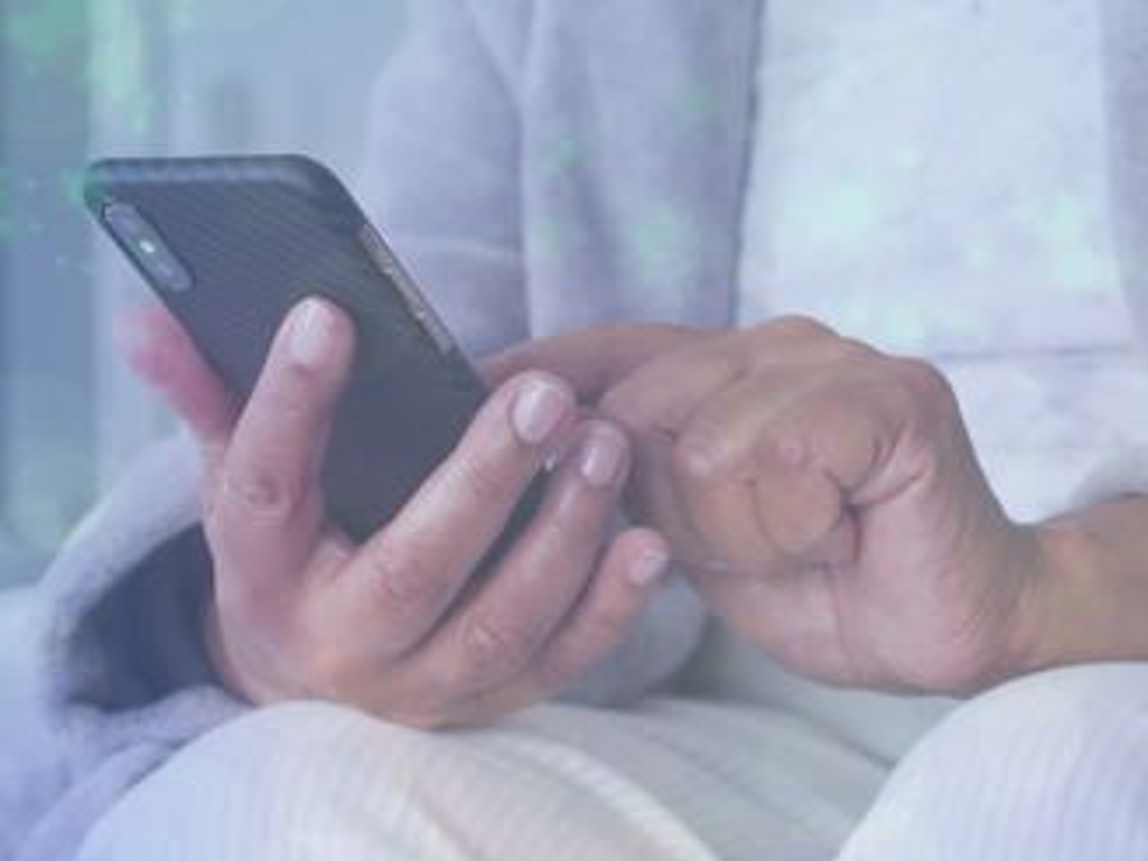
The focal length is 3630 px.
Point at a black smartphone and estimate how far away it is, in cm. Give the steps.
Location: (274, 267)
Opposite edges: (148, 159), (516, 523)
Size in the image = √((516 - 148)² + (523 - 159)²) = 518 px
Physical size ≈ 10.8 cm
Depth = focal length · physical size / size in the image = 3630 · 10.8 / 518 = 75.7 cm
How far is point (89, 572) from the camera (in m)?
0.863
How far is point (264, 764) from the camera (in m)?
0.737
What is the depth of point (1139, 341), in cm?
92.0
